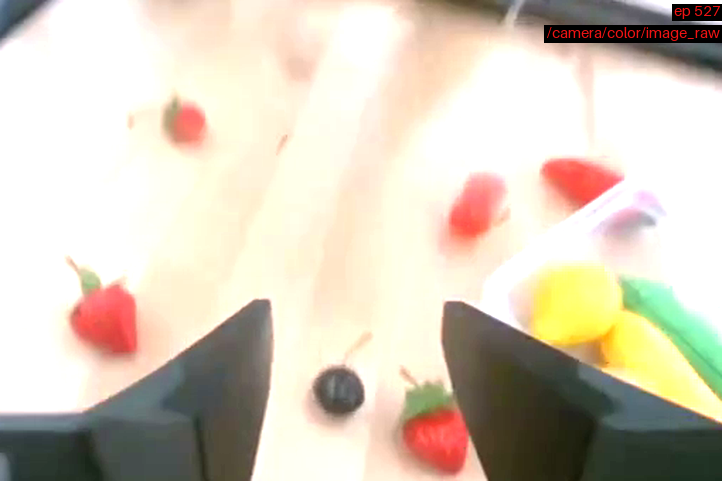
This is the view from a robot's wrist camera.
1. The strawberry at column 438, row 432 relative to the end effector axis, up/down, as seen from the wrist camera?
Down: 10.0 centimetres
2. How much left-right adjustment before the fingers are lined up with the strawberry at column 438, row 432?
Right: 5.2 centimetres
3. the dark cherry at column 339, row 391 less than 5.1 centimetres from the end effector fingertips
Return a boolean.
False
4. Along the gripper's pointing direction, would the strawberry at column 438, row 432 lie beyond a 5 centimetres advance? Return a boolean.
True
